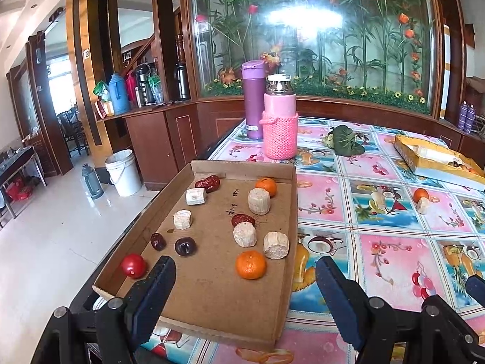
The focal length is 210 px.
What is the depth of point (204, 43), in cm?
122.8
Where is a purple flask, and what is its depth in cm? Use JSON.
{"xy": [254, 99], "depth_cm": 53.3}
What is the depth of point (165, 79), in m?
1.369
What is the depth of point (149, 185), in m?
1.823
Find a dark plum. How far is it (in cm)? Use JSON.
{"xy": [185, 246], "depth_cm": 25.5}
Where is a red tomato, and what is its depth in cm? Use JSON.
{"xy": [133, 265], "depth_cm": 22.5}
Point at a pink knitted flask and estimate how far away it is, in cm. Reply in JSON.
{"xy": [279, 122], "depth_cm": 41.7}
